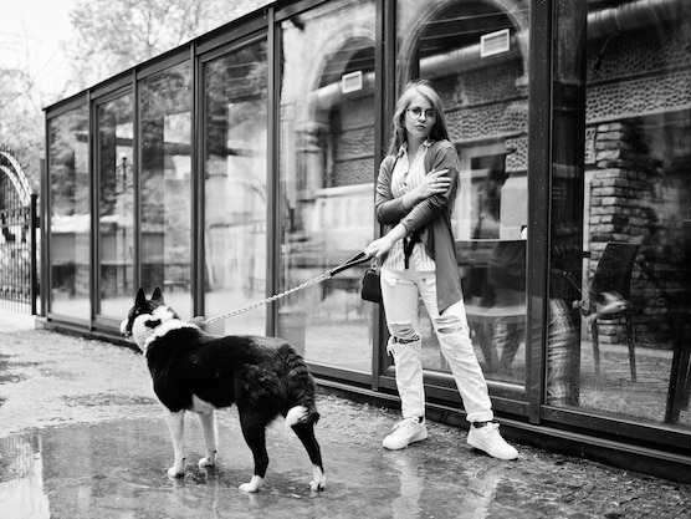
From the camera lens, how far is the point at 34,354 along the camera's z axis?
9.17 metres

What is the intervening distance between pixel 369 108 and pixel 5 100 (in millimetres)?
21840

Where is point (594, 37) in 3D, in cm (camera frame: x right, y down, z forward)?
(171, -152, 539)

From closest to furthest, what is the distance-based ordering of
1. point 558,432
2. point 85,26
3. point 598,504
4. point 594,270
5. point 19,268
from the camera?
point 598,504, point 558,432, point 594,270, point 19,268, point 85,26

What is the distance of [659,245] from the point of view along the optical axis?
598 cm

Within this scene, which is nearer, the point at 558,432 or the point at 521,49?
the point at 558,432

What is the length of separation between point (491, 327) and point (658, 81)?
2.80 meters

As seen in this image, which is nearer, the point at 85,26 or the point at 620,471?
the point at 620,471

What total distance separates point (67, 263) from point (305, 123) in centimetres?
584

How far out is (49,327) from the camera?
1192 cm

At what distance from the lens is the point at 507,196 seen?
6966mm

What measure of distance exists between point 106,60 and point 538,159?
80.6 feet

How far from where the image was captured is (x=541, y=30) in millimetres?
4760

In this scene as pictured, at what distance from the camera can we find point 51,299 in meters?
12.0

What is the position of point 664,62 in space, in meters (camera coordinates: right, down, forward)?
(2.78, -1.71, 6.82)

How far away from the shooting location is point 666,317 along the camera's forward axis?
570 cm

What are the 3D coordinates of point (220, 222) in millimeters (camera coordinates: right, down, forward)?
(-1311, -391, 8249)

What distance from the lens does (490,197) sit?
7.22 meters

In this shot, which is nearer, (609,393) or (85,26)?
(609,393)

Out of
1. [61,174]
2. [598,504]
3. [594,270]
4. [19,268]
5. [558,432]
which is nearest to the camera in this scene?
[598,504]

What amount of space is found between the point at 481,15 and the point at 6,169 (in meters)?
10.5

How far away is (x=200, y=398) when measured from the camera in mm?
3992

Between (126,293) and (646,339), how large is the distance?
664 cm
